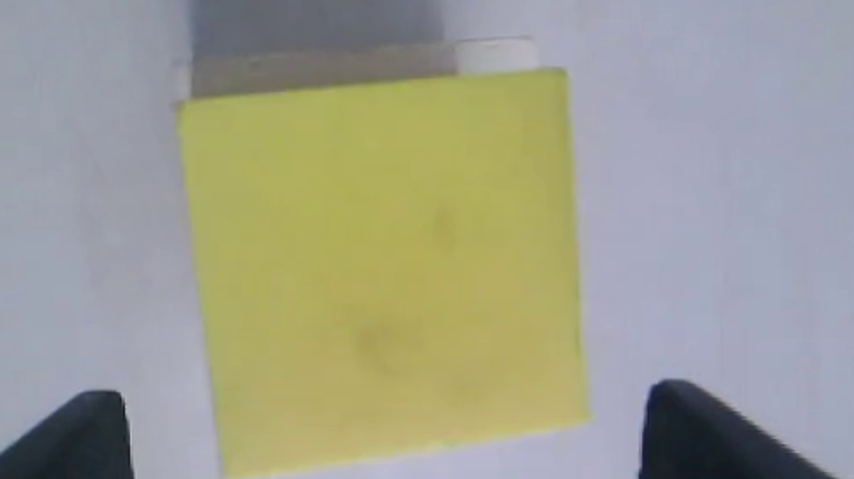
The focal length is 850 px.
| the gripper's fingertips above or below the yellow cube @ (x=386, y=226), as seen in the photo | below |
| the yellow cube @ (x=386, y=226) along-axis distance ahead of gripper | 2 cm |
